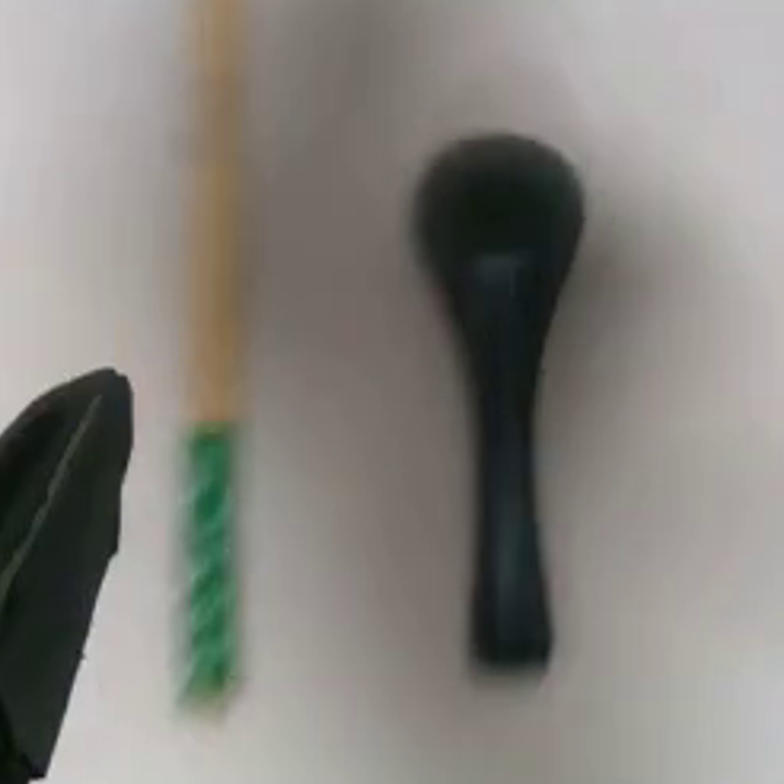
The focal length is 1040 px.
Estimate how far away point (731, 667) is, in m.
0.27
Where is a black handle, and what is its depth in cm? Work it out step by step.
Position in the image: (498, 199)
Edge pixels: (500, 138), (500, 667)
Size in pixels = 667 - 138 = 529 px
Actual size ≈ 14.3 cm
Depth = focal length × actual size / size in pixels = 1040 × 14.3 / 529 = 28.1 cm
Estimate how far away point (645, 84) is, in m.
0.30
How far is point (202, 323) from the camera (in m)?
0.29
